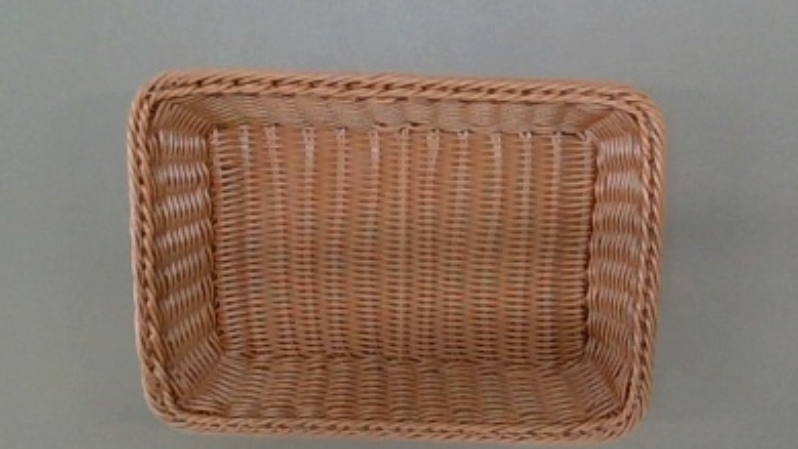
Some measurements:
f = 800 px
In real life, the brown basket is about 338 millimetres long.
